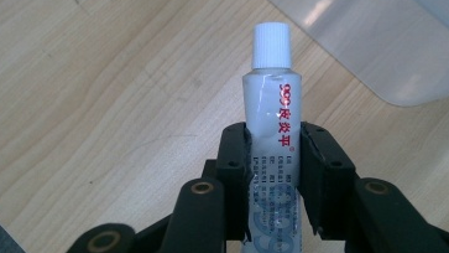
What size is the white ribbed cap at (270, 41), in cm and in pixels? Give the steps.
Physical span ≈ 1.6 cm
Edges: (270, 22), (272, 67)
Span in the image = √((272 - 270)² + (67 - 22)²) = 45 px
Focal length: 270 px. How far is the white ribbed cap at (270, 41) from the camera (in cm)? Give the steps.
Distance from the camera = focal length · physical span / span in the image = 270 · 1.6 / 45 = 9.6 cm
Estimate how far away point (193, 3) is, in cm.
19.7
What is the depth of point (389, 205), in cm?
6.5
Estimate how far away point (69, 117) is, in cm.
18.9
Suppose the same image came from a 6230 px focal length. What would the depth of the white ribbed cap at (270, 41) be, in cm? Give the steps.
Distance from the camera = focal length · physical span / span in the image = 6230 · 1.6 / 45 = 221.5 cm
